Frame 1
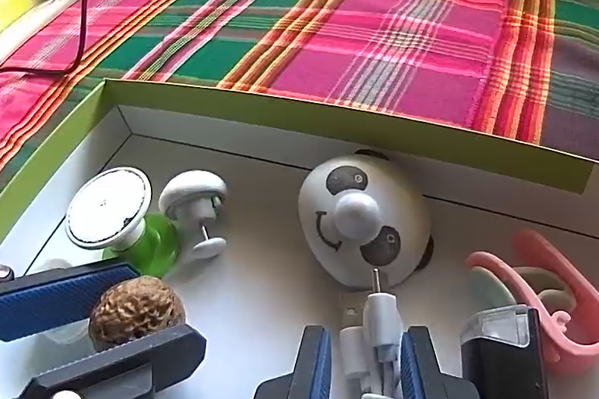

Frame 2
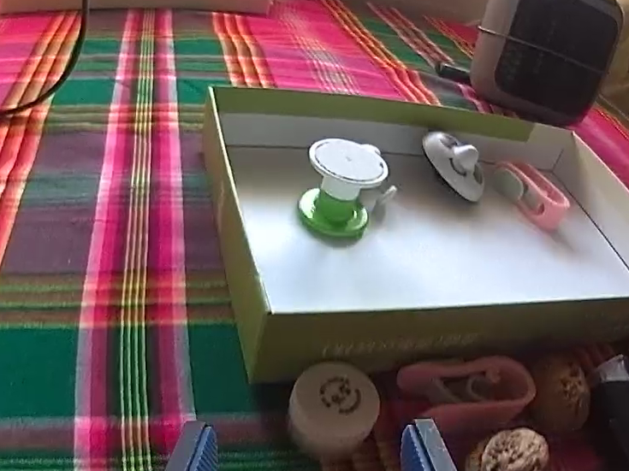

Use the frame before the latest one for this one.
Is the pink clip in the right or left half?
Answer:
right
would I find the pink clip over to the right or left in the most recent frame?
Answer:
right
